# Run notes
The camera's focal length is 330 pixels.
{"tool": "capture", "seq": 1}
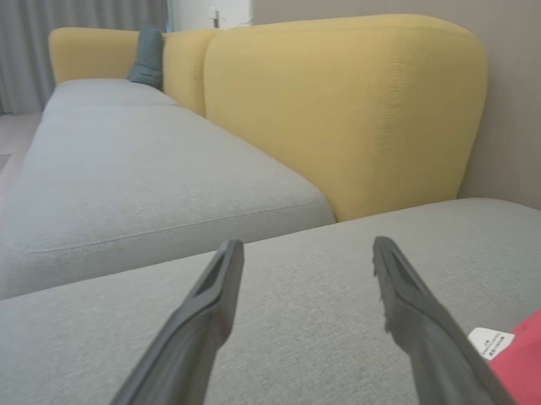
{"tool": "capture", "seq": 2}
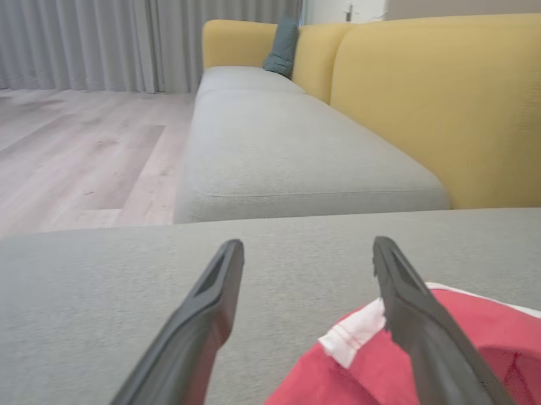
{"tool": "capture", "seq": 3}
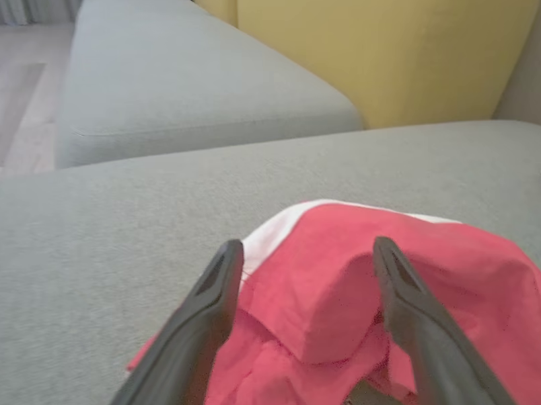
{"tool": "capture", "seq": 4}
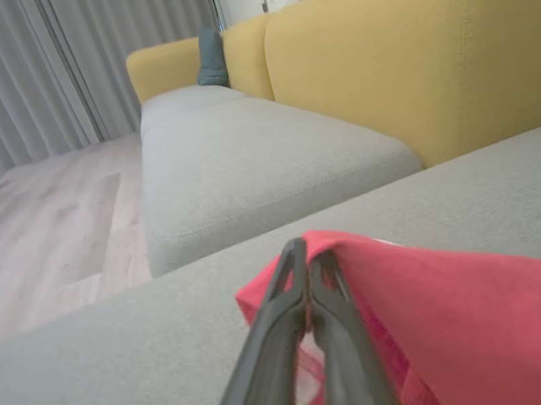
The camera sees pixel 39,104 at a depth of 3226 millimetres.
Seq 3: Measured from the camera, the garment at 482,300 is 133 millimetres away.
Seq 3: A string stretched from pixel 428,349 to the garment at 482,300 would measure 92 millimetres.
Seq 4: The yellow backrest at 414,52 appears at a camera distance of 638 millimetres.
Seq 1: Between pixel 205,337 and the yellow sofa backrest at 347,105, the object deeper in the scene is the yellow sofa backrest at 347,105.
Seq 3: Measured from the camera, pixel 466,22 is 564 millimetres away.
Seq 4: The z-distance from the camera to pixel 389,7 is 677 millimetres.
